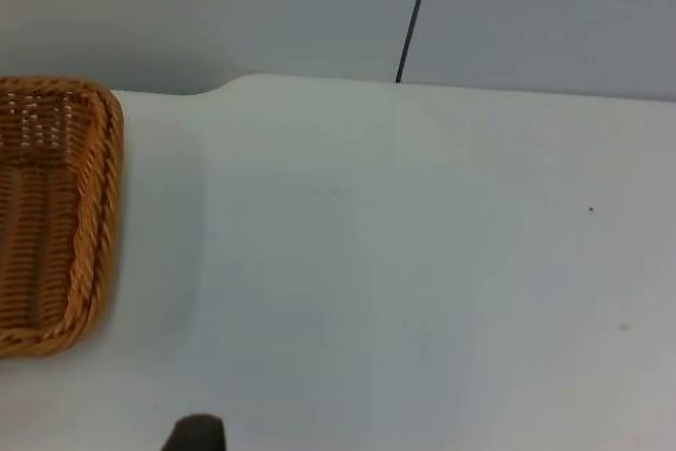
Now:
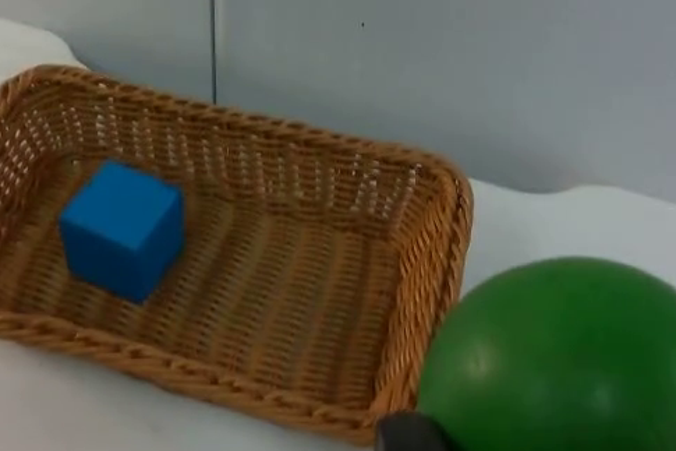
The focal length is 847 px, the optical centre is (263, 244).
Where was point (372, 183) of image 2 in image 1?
[33, 117]
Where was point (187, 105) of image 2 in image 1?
out of view
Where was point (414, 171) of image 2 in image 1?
[67, 98]
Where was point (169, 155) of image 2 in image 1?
out of view
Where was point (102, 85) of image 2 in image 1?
out of view
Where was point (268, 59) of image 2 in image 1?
out of view
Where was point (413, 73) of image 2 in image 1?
[56, 3]
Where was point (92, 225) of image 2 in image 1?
out of view
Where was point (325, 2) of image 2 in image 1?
out of view
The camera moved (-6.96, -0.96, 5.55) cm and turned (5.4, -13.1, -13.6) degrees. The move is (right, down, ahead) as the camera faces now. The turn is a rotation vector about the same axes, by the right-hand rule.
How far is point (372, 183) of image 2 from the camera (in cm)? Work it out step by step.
Match in image 1: (33, 117)
Lens distortion: small
Corrected for the turn = (33, 117) rotated by (-5.4, 13.1, 13.6) degrees = (257, 174)
Shift in x = 257 - 372 = -115 px
Pixels from centre = 257 - 263 = -6 px
Depth = (focal length × move right - pixels from centre × move ahead) / shift = (847 × (-6.96) - (-6) × 5.55) / (-115) = (-5895.12 - (-33.3)) / (-115) = -5861.82 / (-115) = 51.0 cm
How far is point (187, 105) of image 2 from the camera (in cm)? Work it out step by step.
Match in image 1: out of view, so can't triangulate
Depth ≈ 52.7 cm
